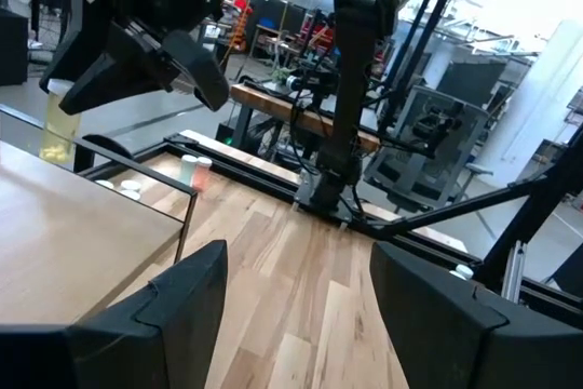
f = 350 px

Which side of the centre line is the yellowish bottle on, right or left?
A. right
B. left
B
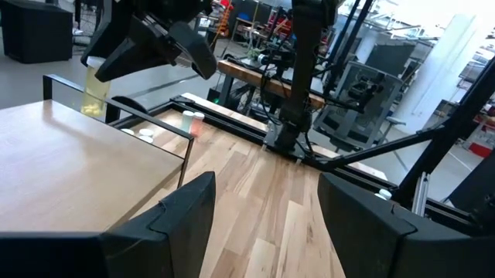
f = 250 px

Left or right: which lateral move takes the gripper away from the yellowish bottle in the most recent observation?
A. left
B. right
B
